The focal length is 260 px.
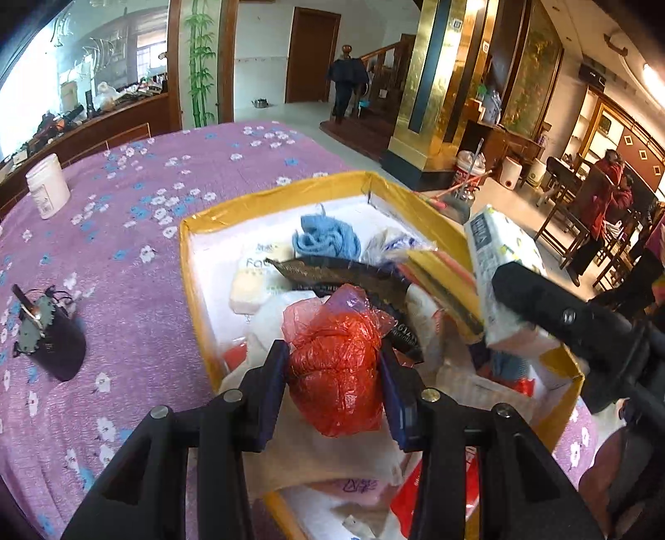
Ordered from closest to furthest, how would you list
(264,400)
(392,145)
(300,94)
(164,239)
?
(264,400) < (164,239) < (392,145) < (300,94)

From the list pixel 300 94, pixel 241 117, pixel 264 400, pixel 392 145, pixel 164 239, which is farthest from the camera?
pixel 300 94

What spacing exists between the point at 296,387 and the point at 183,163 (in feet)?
1.493

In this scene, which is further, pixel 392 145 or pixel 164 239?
pixel 392 145

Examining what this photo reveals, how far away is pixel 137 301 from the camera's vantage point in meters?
0.182

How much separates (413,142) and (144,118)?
1.881 metres

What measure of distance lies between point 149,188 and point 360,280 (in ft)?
1.247

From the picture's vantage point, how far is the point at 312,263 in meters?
0.155

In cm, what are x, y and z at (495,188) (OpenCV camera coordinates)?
(200.7, -111.5, 252.5)

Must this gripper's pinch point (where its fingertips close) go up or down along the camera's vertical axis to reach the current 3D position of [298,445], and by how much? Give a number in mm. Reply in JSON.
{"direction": "down", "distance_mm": 44}

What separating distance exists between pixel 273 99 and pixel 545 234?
15.548 feet

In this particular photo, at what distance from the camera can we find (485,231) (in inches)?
4.38

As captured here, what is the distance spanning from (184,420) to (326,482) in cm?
8.4

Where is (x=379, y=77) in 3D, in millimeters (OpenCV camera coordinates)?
(643, -2720, 2609)

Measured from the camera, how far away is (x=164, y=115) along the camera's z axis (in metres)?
0.751

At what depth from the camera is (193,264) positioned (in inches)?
7.71

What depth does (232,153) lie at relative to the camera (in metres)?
0.406

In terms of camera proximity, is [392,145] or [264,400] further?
[392,145]

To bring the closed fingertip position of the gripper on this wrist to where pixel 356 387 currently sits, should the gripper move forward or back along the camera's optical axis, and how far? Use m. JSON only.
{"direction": "back", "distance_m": 0.036}

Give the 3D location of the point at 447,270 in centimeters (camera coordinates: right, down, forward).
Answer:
(8.5, -0.7, 17.3)

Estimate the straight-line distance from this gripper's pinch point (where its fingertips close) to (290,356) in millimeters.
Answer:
28

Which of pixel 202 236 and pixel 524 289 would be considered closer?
pixel 524 289

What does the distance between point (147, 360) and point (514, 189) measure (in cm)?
396.8

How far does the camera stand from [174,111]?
2.532ft

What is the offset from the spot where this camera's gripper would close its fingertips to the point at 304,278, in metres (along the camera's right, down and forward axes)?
(-0.017, -0.036, 0.026)

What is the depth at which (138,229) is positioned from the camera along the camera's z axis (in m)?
0.245

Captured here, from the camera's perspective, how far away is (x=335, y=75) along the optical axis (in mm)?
2217
